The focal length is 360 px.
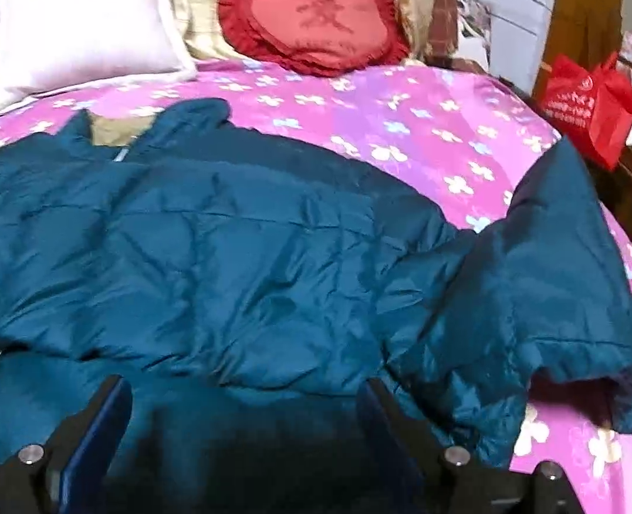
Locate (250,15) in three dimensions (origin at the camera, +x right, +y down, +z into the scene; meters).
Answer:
(-0.119, -0.561, 0.688)

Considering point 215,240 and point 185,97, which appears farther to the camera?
point 185,97

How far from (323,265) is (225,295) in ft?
0.183

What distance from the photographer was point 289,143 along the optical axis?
308 mm

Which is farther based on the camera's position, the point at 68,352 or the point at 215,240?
the point at 215,240

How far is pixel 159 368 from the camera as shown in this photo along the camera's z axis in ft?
0.493

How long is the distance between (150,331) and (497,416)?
0.537ft

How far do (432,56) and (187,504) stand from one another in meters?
0.929

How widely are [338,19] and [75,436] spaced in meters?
0.877

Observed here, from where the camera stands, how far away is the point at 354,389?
0.163 metres

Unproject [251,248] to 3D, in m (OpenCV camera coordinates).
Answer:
(-0.035, -0.005, 0.193)

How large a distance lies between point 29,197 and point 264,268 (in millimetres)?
177

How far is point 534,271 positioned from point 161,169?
0.774 ft

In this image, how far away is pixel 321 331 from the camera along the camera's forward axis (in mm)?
172

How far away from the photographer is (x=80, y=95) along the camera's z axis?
46.6 cm

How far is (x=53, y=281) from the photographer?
0.154 metres

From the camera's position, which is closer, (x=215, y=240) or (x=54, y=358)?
(x=54, y=358)

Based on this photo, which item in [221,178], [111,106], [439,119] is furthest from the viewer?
[439,119]

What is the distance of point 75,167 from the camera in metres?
0.226

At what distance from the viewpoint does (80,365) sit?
5.63 inches

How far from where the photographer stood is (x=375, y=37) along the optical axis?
2.412ft

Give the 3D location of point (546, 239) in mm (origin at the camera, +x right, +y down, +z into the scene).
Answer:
(109, -10, 143)

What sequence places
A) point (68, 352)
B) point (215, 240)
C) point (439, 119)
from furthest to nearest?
point (439, 119) > point (215, 240) > point (68, 352)
